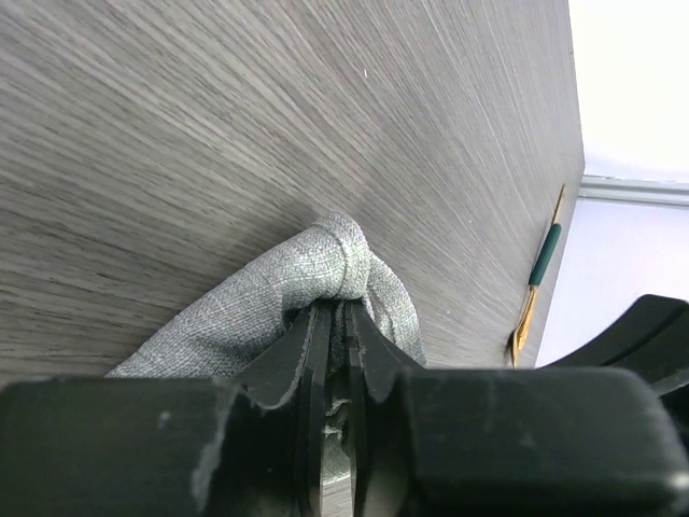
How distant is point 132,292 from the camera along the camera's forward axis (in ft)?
0.35

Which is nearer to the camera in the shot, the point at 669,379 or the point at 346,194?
the point at 669,379

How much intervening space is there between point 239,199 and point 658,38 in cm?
49.3

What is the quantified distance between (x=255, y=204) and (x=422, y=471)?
4.43 inches

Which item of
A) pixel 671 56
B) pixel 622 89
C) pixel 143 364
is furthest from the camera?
pixel 622 89

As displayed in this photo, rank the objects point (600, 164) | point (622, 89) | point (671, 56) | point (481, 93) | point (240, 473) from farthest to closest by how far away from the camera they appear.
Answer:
point (600, 164)
point (622, 89)
point (671, 56)
point (481, 93)
point (240, 473)

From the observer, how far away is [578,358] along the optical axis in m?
0.14

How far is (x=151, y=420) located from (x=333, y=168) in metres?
0.14

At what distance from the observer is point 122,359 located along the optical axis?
0.11m

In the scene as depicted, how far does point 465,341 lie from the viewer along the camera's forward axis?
331mm

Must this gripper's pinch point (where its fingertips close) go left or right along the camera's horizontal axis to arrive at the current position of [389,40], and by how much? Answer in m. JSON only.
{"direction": "right", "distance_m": 0.022}

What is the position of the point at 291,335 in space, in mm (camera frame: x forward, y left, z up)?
(109, 14, -19)

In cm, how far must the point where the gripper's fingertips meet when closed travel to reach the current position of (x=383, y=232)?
6.4

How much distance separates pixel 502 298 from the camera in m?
0.40

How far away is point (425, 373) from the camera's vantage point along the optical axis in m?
0.04

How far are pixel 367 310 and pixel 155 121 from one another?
8.7 centimetres

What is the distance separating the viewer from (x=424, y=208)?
23.1cm

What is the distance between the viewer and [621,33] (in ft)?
1.40

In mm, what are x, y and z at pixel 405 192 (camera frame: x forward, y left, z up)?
(210, -30, 34)

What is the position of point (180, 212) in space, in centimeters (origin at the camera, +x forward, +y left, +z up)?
(11.3, 4.4, 1.3)

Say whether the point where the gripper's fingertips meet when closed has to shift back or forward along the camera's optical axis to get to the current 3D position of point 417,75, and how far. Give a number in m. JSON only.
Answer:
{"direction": "forward", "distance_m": 0.050}

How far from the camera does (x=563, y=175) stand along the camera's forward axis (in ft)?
1.79

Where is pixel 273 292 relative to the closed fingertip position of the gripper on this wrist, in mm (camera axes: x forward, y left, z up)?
(-26, 17, 9)

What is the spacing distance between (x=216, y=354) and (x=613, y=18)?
497 millimetres

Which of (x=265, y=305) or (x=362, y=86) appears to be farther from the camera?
(x=362, y=86)

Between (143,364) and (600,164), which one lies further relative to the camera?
(600,164)
